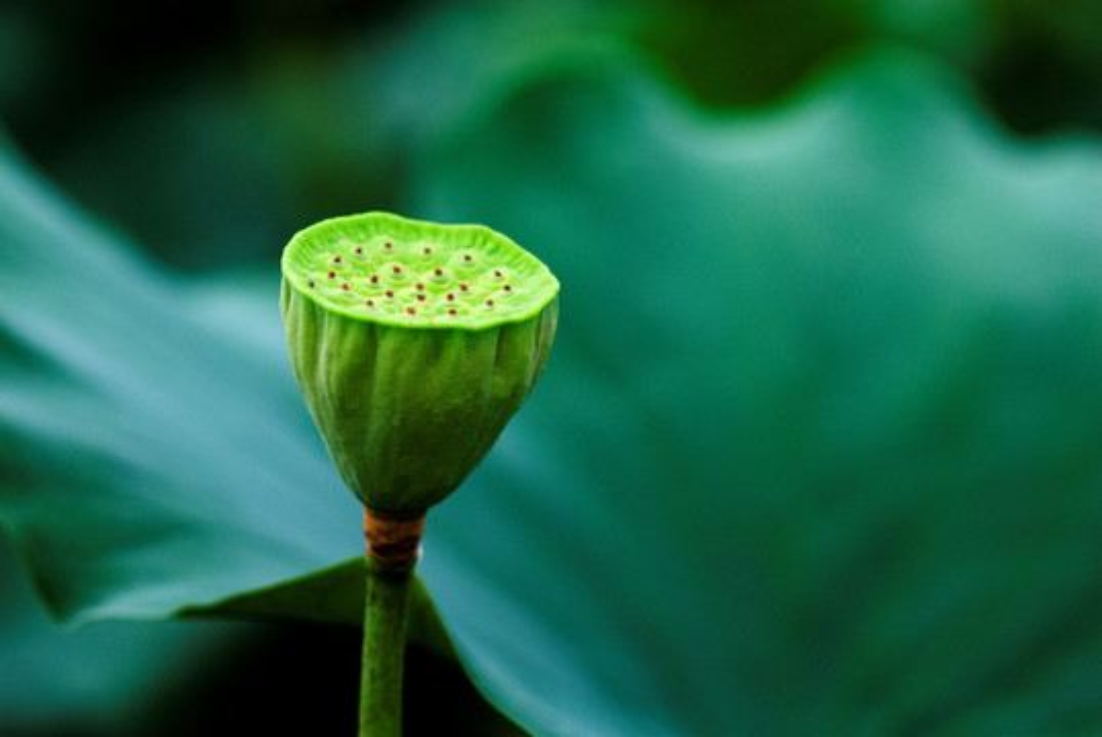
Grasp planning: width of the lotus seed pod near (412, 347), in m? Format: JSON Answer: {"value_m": 0.083}
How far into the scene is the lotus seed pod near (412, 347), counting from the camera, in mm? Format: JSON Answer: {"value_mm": 581}
